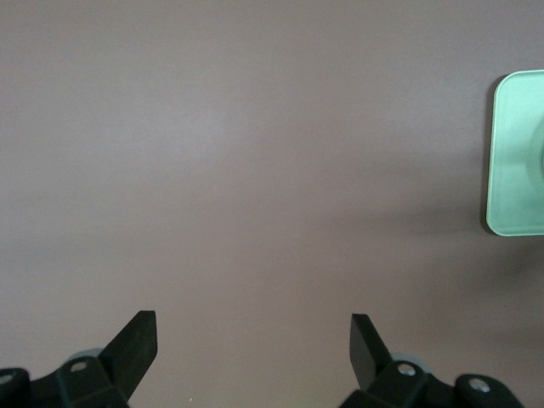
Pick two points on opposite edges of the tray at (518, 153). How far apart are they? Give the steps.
Physical size ≈ 26.8 cm
Opposite edges: (514, 72), (514, 236)
Size in the image = 236 - 72 = 164 px
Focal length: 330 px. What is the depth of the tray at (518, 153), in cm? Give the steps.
Depth = focal length · physical size / size in the image = 330 · 26.8 / 164 = 53.9 cm
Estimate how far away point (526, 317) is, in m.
0.59
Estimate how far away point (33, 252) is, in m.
0.61
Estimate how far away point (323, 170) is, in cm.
56.2
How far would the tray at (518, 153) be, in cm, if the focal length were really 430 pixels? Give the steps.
Depth = focal length · physical size / size in the image = 430 · 26.8 / 164 = 70.3 cm
